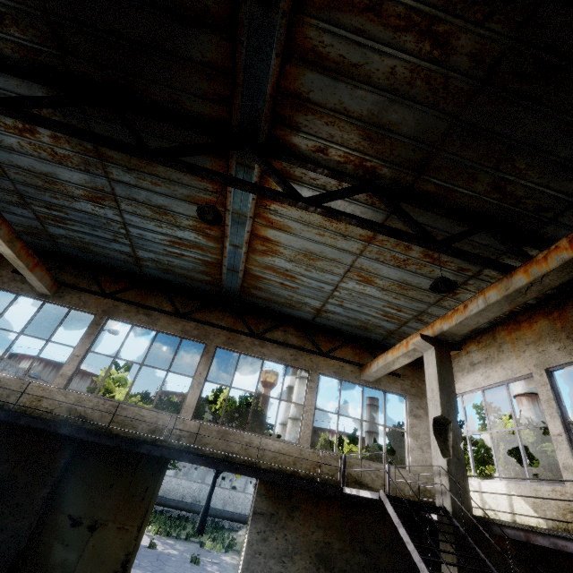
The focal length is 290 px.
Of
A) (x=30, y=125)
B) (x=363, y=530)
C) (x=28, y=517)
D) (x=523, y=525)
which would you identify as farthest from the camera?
(x=363, y=530)

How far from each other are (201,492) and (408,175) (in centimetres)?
3140

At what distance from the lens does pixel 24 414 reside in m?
6.50

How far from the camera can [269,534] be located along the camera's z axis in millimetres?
8328

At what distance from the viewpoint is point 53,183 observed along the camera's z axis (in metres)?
8.18

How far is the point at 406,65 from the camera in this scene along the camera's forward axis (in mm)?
4594

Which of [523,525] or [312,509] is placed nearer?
[523,525]

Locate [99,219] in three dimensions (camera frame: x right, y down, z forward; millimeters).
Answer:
(-5986, -2139, 9188)

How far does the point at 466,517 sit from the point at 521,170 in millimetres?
6866

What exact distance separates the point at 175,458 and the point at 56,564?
4.44 metres

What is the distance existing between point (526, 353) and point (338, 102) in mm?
8495

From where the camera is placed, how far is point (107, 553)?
7609 millimetres

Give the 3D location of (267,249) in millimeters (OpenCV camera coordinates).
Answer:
(-602, -1162, 8961)

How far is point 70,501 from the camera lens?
796 centimetres

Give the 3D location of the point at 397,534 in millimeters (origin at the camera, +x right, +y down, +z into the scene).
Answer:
(3482, 7797, 9023)

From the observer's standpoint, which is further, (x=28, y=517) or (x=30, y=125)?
(x=28, y=517)

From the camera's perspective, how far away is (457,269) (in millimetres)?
7984

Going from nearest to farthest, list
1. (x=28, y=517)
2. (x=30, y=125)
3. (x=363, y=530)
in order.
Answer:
(x=30, y=125) → (x=28, y=517) → (x=363, y=530)

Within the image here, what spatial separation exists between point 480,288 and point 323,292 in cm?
473

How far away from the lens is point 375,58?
4.60 m

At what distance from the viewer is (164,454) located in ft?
22.3

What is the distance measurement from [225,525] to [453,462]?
27852mm
